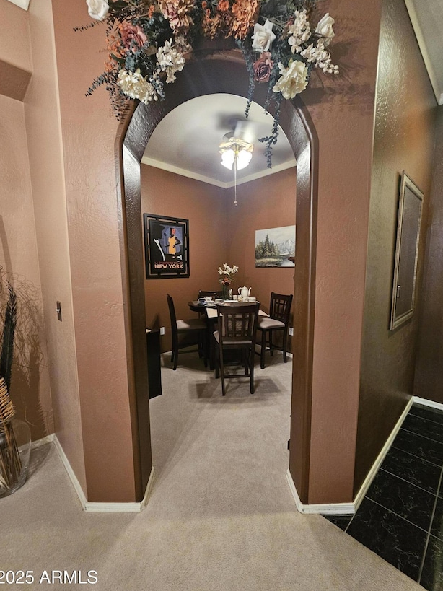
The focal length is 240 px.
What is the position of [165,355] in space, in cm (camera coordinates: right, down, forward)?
(-91, 98, 394)

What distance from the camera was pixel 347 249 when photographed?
119 centimetres

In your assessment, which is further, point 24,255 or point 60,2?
point 24,255

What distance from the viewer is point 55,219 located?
139 centimetres

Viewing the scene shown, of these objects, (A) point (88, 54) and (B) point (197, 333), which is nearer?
(A) point (88, 54)

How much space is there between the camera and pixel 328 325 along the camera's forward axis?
4.07 feet

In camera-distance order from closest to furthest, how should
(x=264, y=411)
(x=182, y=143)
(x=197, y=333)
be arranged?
(x=264, y=411)
(x=182, y=143)
(x=197, y=333)

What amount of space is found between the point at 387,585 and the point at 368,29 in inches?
97.5

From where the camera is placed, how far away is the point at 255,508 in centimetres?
138

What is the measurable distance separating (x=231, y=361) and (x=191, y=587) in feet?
8.00

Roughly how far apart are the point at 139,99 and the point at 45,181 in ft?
2.73

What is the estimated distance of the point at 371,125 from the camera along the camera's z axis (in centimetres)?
114

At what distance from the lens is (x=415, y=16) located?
1485mm

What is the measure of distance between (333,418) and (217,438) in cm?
107

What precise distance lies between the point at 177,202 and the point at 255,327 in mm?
2617

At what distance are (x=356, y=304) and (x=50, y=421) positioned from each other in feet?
7.91

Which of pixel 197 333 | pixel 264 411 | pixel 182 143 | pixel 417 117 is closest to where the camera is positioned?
pixel 417 117

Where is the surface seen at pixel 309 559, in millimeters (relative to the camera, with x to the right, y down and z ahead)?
(418, 1247, 1122)

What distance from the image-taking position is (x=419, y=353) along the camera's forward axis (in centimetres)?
244

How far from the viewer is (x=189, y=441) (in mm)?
1946

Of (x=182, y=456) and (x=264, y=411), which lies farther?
(x=264, y=411)

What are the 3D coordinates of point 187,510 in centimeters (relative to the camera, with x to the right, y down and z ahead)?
(-19, 123, 137)

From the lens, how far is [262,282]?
4.28 metres
